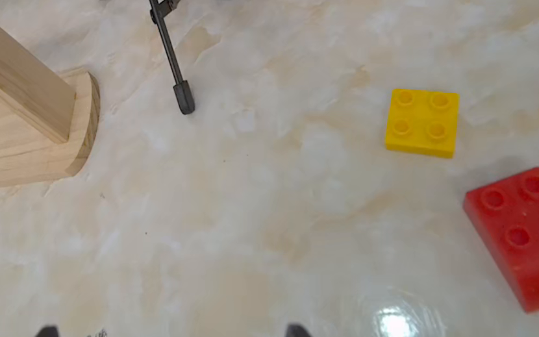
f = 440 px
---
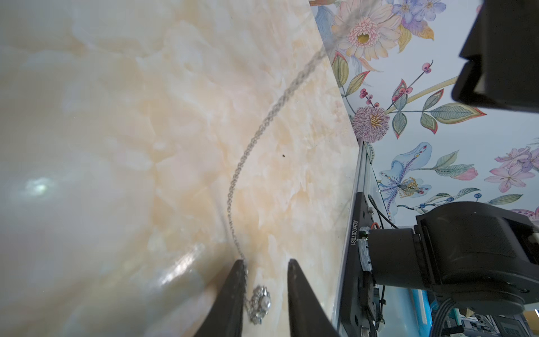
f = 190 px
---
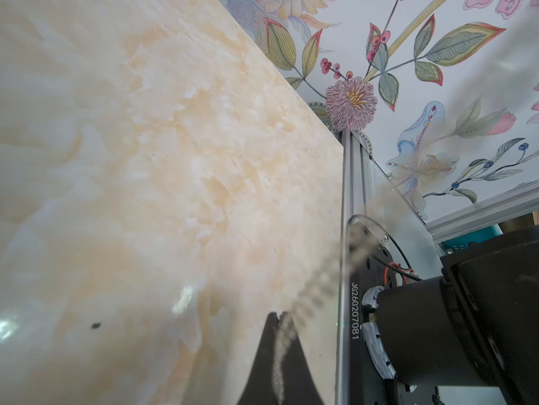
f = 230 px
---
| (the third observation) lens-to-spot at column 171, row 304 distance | 10.4 centimeters |
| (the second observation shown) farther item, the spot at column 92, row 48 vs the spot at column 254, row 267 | the spot at column 254, row 267 |
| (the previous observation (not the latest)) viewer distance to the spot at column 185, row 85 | 9.9 centimeters |
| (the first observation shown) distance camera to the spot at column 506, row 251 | 22.1 centimeters |
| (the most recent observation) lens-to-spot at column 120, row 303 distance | 9.3 centimeters |
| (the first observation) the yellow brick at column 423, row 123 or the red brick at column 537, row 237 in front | the red brick |
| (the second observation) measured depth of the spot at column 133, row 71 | 8.0 centimeters |
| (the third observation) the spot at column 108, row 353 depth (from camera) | 8.5 centimeters |
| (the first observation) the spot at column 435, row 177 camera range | 25.7 centimeters |
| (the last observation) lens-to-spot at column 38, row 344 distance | 7.6 centimeters |
